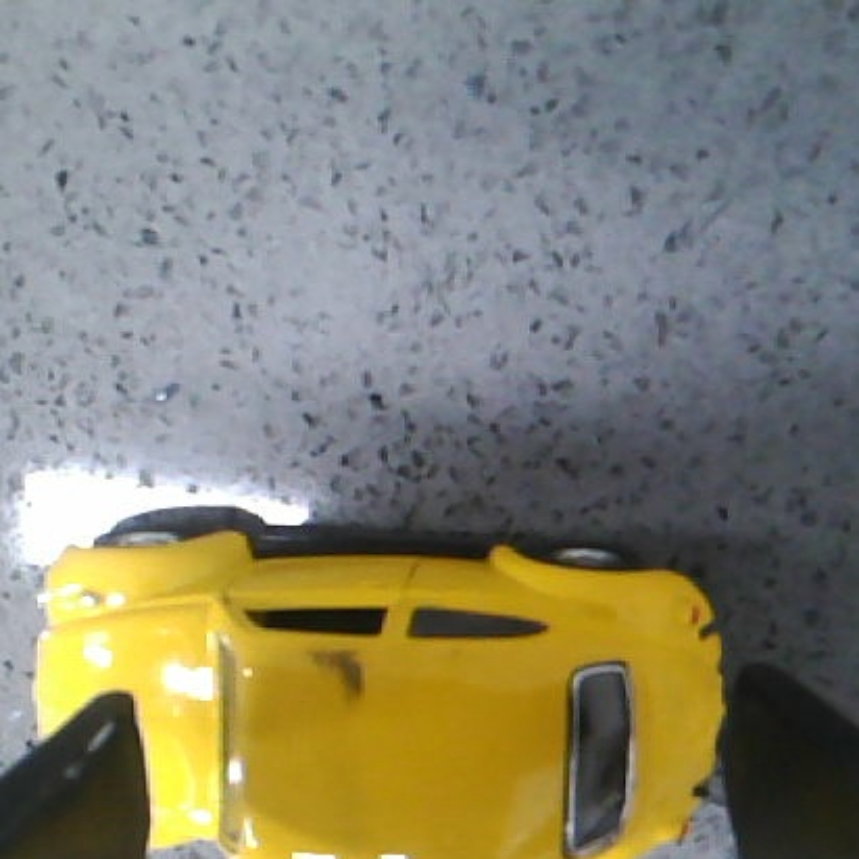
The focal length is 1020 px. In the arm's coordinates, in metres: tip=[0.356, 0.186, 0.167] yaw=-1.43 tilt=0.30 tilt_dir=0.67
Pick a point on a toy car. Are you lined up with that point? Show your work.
Toy car: pixel (376, 709)
Spot straight below the gripper: (472, 709)
Gap right in the picture ~ -0.012 m
Gap up in the picture ~ 0.000 m
Picture right, in the arm's axes = (cos(yaw), sin(yaw)) = (cos(-1.43), sin(-1.43)) = (0.140, -0.990)
Picture up, in the arm's axes = (-sin(yaw), cos(yaw)) = (0.990, 0.140)
Move = gap right * picture right + gap up * picture up = -0.012 * (0.140, -0.990) + 0.000 * (0.990, 0.140) = (-0.002, 0.012) m
New position = tip + move = (0.356, 0.186) + (-0.002, 0.012) = (0.354, 0.198) m
Distance to move = sqrt((-0.002)**2 + 0.012**2) = 0.012 m
Lined up (within 0.02 m)? 0.012 < 0.02, so yes
